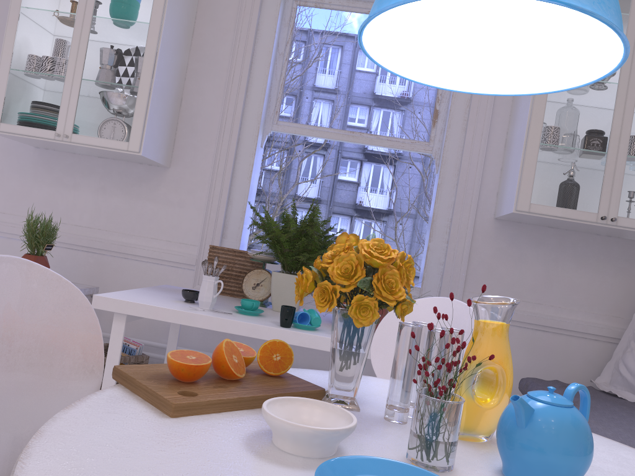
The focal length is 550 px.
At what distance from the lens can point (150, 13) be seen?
2.72 meters

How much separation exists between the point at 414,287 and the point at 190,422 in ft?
7.35

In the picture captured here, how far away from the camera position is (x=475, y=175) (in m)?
2.92

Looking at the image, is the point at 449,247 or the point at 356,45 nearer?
the point at 449,247

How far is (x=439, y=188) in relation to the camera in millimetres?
2980

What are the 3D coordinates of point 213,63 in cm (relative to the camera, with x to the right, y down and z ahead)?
(-59, -98, 309)

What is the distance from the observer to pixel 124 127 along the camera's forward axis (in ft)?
8.89

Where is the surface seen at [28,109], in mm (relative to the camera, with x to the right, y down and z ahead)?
(-1449, -646, 2761)

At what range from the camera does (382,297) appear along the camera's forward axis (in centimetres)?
101

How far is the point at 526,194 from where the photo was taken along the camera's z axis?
252 centimetres

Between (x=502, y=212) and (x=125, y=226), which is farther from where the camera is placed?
(x=125, y=226)

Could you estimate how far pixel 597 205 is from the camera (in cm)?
249

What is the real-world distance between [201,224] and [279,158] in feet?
11.4

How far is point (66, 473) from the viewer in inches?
24.6

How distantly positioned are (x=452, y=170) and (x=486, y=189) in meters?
0.21

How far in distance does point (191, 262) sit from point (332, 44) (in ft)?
4.87

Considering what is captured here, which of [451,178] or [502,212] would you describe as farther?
[451,178]

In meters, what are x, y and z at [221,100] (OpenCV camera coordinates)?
(-0.54, -0.77, 3.08)

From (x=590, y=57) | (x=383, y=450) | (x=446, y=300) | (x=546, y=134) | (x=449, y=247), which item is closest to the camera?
(x=383, y=450)

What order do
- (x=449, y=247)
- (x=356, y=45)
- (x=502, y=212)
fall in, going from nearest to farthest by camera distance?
(x=502, y=212), (x=449, y=247), (x=356, y=45)

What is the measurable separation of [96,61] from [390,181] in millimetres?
4063

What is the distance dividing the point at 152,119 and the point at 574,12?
6.77 feet

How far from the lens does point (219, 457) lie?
740 mm
